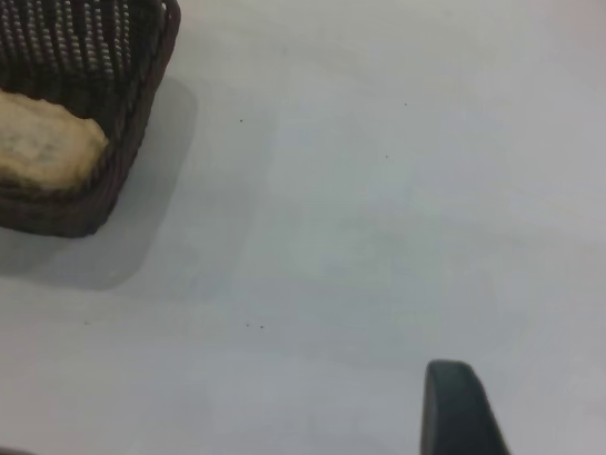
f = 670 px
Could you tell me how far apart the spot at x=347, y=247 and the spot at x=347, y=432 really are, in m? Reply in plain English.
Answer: It's about 0.134 metres.
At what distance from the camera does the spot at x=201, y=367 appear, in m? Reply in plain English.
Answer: Depth: 0.441 metres.
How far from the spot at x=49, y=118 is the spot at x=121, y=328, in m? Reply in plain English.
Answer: roughly 0.151 metres
